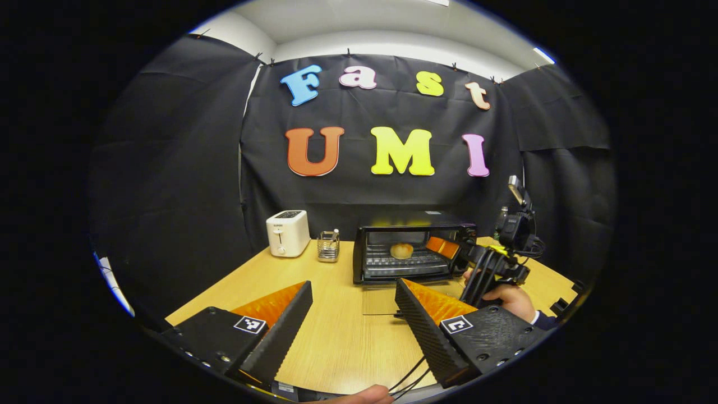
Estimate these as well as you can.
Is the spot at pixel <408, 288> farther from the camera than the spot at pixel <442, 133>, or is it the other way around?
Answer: the spot at pixel <442, 133>
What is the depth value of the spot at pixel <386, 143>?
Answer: ~86.7 cm
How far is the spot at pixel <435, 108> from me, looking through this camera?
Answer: ~83.1 cm
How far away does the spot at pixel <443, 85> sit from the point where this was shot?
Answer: ~81.1 cm
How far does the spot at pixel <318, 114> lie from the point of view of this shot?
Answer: ~84.5 cm
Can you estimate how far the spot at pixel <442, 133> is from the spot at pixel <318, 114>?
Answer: ~69.4 cm
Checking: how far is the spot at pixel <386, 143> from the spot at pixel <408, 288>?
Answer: ~86.8 cm
